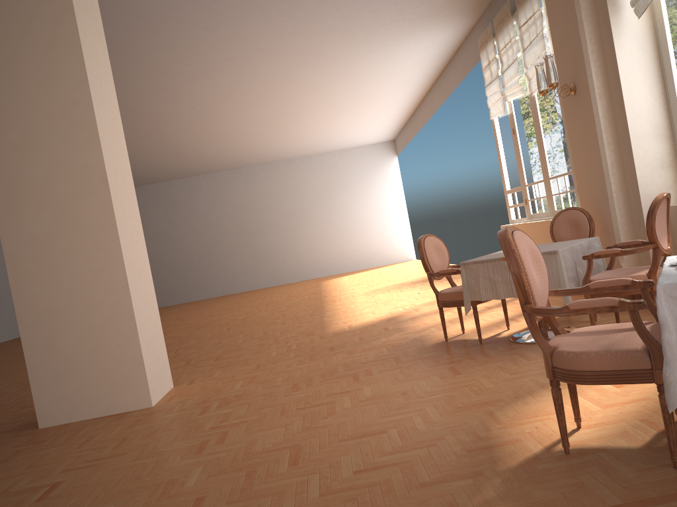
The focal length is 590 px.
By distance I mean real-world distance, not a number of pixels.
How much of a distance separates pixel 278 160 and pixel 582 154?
14630mm

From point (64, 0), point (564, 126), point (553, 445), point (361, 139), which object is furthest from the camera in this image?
point (361, 139)

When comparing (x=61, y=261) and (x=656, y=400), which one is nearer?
(x=656, y=400)

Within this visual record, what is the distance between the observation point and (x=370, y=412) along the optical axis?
3378 millimetres

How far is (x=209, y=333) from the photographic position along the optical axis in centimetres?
894

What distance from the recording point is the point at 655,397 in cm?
277

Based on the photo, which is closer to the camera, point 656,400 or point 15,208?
point 656,400

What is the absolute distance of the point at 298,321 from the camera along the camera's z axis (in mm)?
8413

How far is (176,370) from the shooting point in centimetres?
614

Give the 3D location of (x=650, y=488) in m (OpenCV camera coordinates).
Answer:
(1.04, 0.76, 1.95)

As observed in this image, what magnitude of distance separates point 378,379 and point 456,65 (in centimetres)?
811

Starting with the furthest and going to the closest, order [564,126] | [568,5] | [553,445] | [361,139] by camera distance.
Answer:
[361,139] > [564,126] > [568,5] > [553,445]

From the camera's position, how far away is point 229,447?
321 cm

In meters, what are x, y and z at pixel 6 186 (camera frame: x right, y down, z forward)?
(-2.56, -0.57, 4.51)

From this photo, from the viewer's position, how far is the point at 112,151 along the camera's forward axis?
476cm

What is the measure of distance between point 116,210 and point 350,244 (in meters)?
14.8

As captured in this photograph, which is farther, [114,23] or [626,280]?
[114,23]

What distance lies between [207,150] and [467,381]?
1283 cm

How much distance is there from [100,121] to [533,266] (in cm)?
362

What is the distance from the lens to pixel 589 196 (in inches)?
207

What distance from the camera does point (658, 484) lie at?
1.96m

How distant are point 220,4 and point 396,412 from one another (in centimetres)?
555

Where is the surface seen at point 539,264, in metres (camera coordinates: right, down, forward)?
(0.86, 0.02, 2.51)
